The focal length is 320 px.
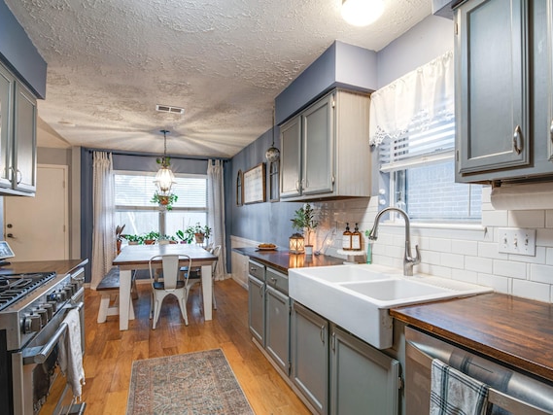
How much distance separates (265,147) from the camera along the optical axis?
14.7ft

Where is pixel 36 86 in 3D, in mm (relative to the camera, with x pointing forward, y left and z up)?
(2300, 1697, 859)

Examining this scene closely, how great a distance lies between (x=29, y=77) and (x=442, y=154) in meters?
2.69

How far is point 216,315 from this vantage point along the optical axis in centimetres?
387

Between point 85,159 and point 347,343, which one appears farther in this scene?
point 85,159

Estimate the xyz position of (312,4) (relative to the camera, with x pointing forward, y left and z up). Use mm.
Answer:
(1784, -201, 1128)

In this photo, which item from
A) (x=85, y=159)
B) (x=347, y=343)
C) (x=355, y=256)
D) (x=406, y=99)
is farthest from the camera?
(x=85, y=159)

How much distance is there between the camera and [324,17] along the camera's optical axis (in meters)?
1.91

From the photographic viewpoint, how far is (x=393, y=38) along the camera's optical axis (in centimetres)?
210

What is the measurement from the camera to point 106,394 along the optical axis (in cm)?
222

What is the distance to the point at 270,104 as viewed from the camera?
133 inches

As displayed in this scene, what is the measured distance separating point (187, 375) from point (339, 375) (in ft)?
4.49

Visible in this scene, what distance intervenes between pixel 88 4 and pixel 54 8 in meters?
0.21

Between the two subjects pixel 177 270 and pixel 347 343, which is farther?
pixel 177 270

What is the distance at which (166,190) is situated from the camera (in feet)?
14.3

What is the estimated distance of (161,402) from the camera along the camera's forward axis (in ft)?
6.91

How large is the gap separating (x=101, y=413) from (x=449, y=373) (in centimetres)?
206

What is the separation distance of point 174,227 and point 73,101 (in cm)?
310

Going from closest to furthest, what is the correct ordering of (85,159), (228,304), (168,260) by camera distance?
(168,260), (228,304), (85,159)

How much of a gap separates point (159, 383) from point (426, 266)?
2.02 meters

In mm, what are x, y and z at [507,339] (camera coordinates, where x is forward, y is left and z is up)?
(913, -664, -380)

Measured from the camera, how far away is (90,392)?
2.24m

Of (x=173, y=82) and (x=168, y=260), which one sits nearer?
(x=173, y=82)
